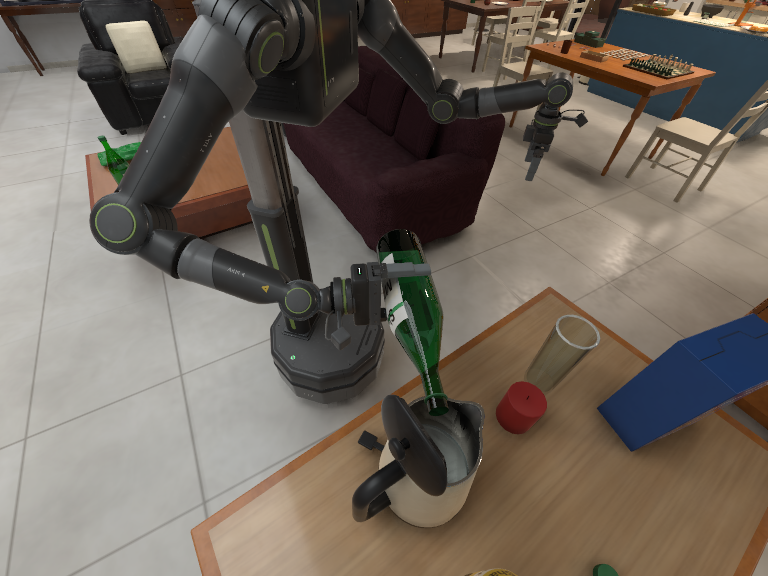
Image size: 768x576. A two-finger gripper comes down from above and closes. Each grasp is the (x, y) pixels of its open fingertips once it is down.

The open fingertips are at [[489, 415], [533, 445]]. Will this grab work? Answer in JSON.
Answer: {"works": false, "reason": "misses"}

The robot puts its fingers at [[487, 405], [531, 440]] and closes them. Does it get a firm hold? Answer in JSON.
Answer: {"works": false, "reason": "slips"}

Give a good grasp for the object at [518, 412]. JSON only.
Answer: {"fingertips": [[501, 388], [544, 422]]}

